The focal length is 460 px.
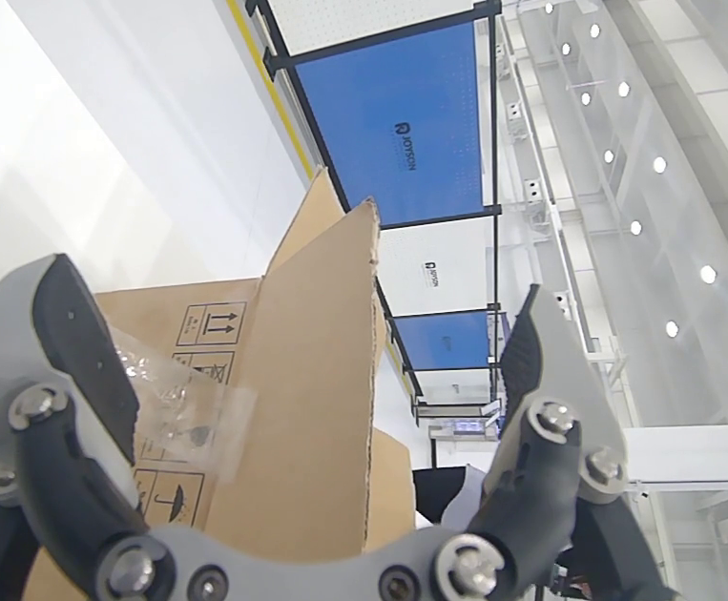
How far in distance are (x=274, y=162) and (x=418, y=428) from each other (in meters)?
5.725

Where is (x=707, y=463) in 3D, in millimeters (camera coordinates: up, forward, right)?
(-2149, 6450, 4510)

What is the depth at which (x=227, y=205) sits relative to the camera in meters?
1.807

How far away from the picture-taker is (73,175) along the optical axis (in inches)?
13.52

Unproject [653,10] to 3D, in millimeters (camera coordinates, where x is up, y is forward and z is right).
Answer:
(5208, 8128, 5209)

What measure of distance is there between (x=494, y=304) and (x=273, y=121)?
110.96 inches

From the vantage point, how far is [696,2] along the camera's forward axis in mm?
7755

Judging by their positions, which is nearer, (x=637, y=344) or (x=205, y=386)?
(x=205, y=386)

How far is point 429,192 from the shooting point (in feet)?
10.322

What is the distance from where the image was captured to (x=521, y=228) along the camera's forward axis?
333.62 inches

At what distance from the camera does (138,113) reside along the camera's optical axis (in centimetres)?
127.6

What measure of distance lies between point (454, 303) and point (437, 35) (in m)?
2.629

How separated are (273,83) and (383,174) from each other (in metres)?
0.966

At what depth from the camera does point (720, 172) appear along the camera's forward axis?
771.7 cm

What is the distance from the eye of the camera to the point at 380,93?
246.2cm

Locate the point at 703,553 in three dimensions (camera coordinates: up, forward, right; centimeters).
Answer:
(-407.1, 779.4, 542.8)

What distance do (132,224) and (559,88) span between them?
36.265 feet

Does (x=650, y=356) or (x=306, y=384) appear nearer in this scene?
(x=306, y=384)

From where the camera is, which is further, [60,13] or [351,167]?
[351,167]

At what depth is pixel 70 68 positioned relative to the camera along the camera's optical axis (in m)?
1.012

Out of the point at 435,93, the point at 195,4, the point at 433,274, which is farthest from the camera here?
the point at 433,274

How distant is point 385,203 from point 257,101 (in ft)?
4.393

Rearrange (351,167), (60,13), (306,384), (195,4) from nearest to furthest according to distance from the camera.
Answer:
1. (306,384)
2. (60,13)
3. (195,4)
4. (351,167)
